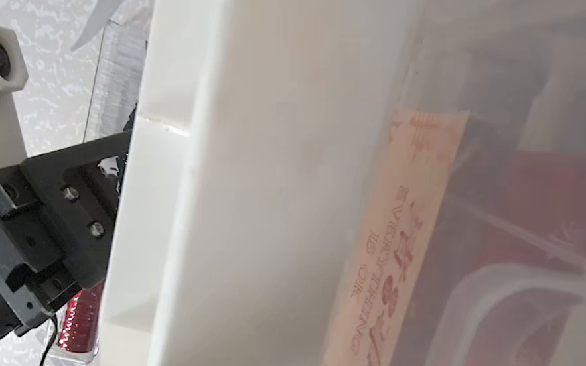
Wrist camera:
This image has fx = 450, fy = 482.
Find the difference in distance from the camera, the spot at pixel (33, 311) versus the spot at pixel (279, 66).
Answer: ~0.133 metres
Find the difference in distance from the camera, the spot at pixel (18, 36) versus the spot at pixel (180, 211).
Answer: ~0.456 metres
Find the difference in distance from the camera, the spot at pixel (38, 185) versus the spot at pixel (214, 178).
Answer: ~0.141 metres
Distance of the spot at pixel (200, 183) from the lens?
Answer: ~0.063 metres
